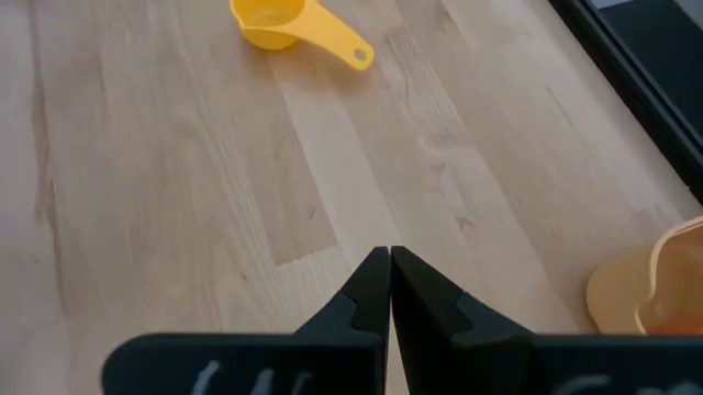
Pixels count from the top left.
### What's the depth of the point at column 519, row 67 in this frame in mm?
336 mm

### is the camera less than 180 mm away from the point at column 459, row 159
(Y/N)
N

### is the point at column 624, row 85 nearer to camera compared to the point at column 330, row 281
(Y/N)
N

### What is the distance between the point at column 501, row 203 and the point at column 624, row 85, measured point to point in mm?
177 mm

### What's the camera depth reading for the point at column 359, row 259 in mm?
260 mm

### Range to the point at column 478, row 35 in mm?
348 mm

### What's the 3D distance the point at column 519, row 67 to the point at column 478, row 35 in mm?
51 mm

